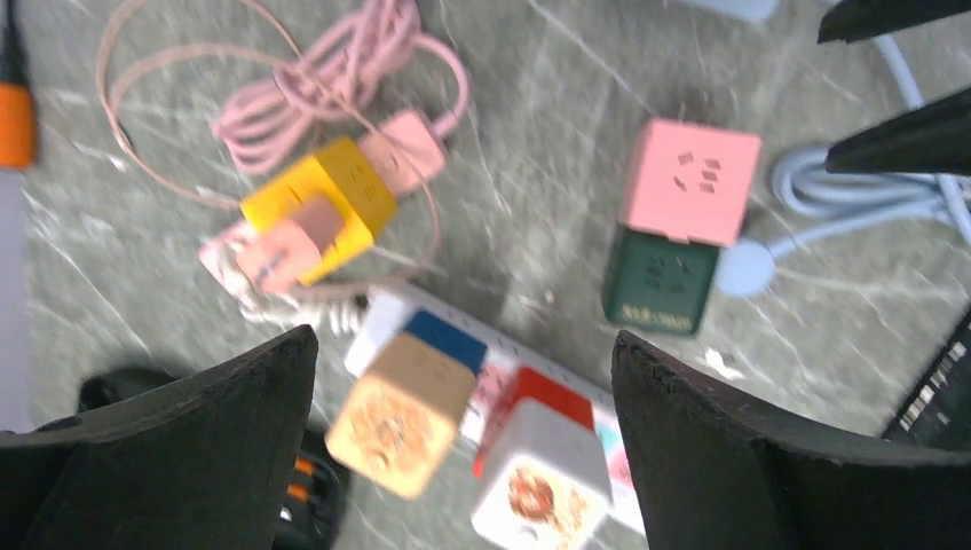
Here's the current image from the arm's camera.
Would moving the gripper to the right take it away from the plug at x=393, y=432? Return a boolean.
true
Is the socket block at x=658, y=277 placed to the left of the hand? Return a boolean.
false
Is the socket block at x=658, y=277 down or up from the plug as it appears in the image?
up
